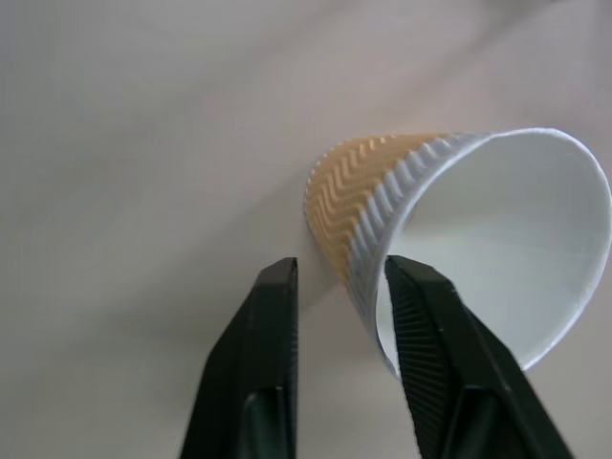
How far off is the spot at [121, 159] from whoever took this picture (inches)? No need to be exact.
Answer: 5 in.
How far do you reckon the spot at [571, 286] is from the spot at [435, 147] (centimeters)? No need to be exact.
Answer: 7 cm.
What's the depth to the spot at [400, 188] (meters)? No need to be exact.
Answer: 0.09 m.
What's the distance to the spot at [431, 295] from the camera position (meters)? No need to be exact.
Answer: 0.07 m.
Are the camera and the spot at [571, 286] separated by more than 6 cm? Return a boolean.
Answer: True
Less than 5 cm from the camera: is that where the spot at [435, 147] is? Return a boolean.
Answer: False
